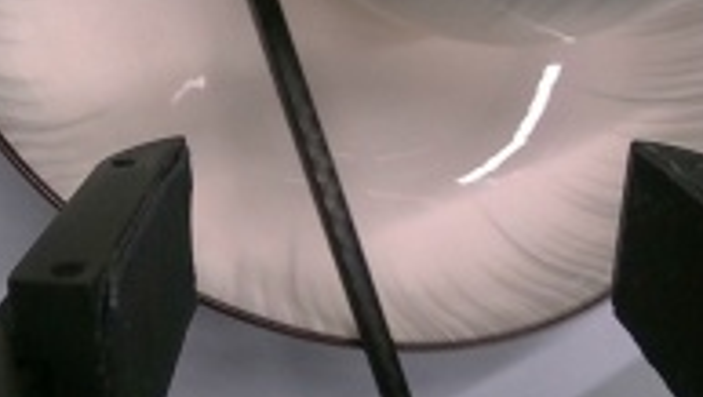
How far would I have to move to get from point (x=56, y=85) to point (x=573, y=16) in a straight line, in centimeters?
I get 9.7 cm.
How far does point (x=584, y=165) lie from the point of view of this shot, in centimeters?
18.4 cm or so.
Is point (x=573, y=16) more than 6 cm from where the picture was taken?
Yes.
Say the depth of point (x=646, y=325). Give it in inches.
It's 3.9 in away.
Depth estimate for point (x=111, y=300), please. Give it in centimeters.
I'd estimate 7.1 cm.
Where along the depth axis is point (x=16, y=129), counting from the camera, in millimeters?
Approximately 131 mm.
